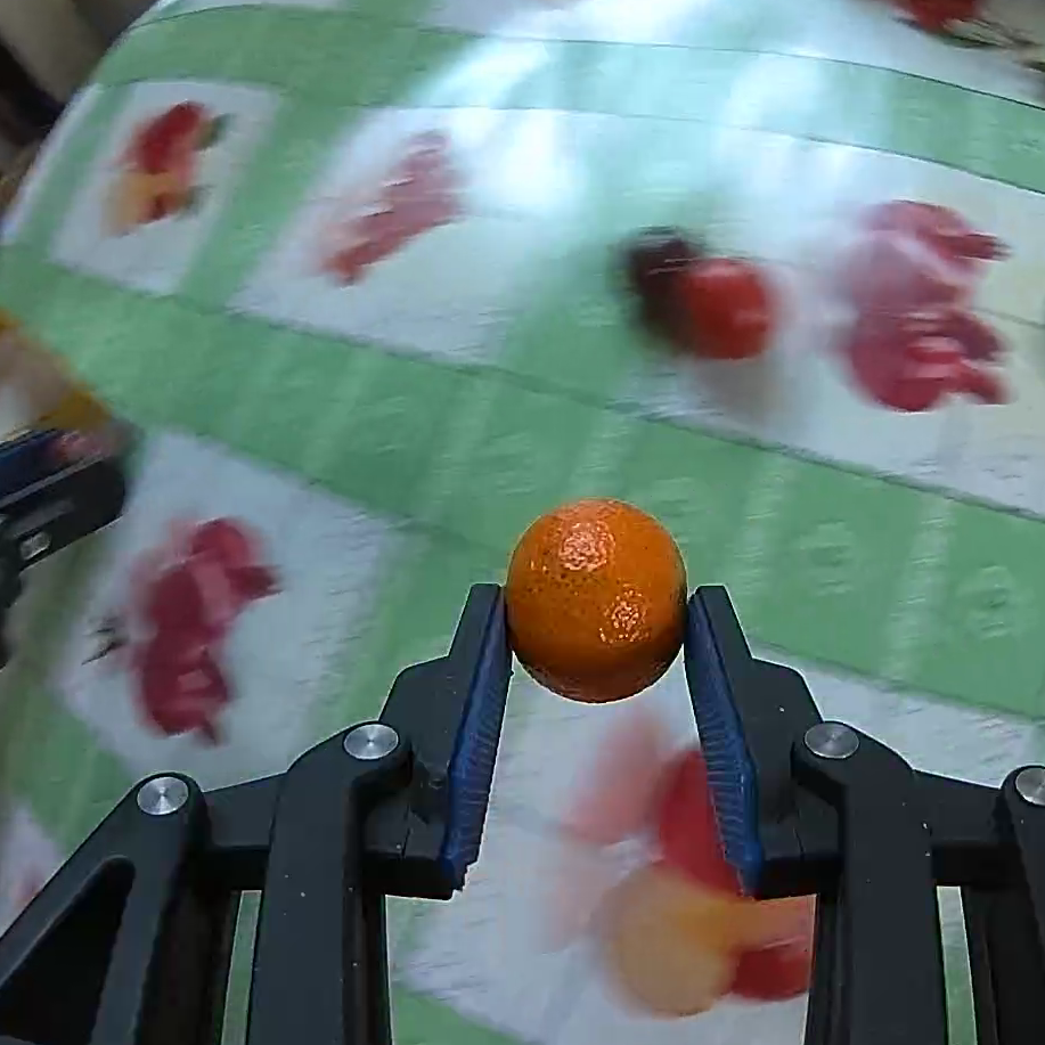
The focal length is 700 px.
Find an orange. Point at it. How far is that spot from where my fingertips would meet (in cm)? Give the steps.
Where the fingertips would meet: at (591, 622), depth ≈ 12.9 cm
Orange: at (594, 595), depth ≈ 10.9 cm
Forward = object depth - fingertip depth = 10.9 - 12.9 = -2.0 cm
Right of the fingertips ≈ 0.0 cm
Down from the fingertips ≈ -1.0 cm
Distance = sqrt(forward^2 + right^2 + down^2) = sqrt((-2.0)^2 + 0.0^2 + (-1.0)^2) = 2.2 cm
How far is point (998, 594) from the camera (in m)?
0.17
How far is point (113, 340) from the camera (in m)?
0.32
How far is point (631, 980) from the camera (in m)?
0.15
